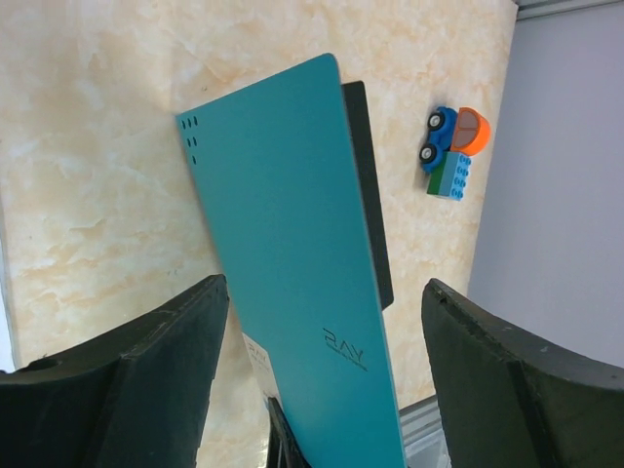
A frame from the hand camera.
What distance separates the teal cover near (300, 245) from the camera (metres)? About 0.262 m from the camera.
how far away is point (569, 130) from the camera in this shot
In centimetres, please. I'd estimate 70.4 cm.
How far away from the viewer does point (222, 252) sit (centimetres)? Around 39.5 cm.
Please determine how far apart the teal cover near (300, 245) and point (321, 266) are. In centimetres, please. Roughly 2.2 cm.
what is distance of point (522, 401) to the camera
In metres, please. About 0.073 m.
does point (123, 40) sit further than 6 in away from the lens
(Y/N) Y
